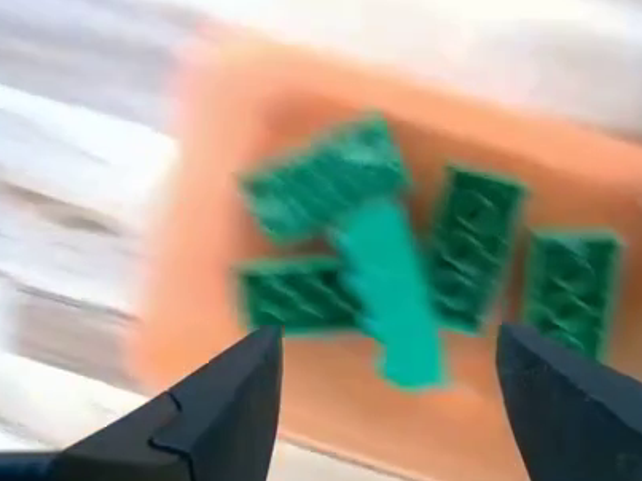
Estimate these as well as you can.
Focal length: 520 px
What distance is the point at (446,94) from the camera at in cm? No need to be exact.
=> 21 cm
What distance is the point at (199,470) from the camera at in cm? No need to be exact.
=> 6 cm
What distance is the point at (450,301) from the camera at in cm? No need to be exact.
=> 22 cm
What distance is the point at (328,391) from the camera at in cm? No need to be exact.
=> 25 cm
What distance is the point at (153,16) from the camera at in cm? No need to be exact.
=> 23 cm
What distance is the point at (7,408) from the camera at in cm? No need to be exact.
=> 28 cm
